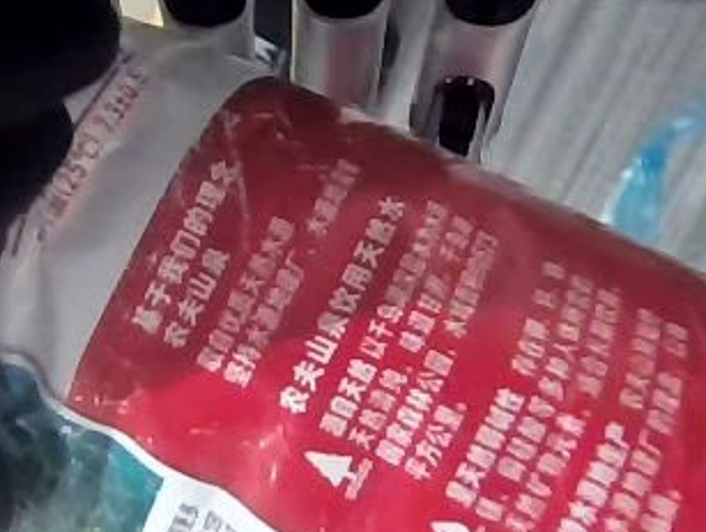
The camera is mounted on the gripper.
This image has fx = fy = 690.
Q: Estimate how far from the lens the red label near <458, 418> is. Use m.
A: approximately 0.08 m
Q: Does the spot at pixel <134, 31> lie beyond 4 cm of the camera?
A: yep
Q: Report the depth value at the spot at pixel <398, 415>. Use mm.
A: approximately 79 mm
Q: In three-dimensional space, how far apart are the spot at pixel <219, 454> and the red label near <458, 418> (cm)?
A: approximately 3 cm
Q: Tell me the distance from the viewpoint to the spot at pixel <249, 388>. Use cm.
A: approximately 8 cm
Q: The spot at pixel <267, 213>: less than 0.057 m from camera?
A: nope
